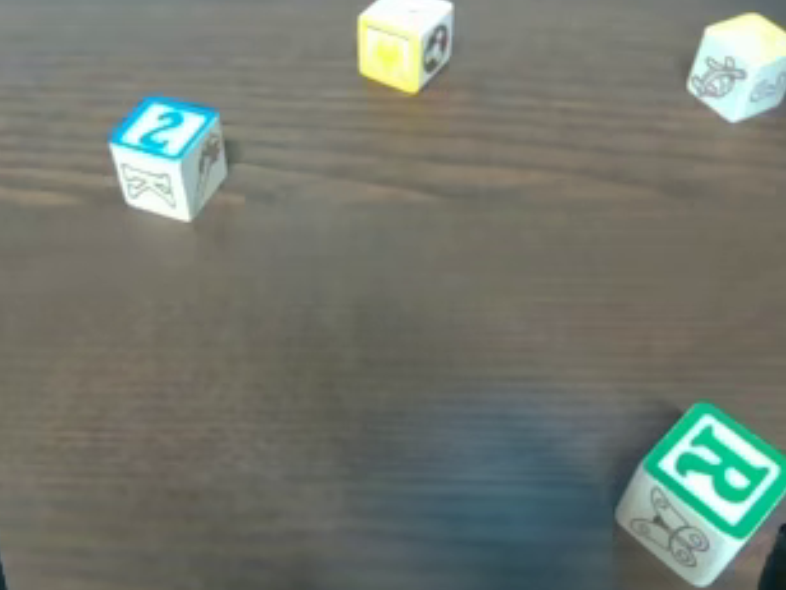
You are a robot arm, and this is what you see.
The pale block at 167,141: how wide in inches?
1.7 inches.
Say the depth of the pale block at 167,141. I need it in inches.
11.3 inches.
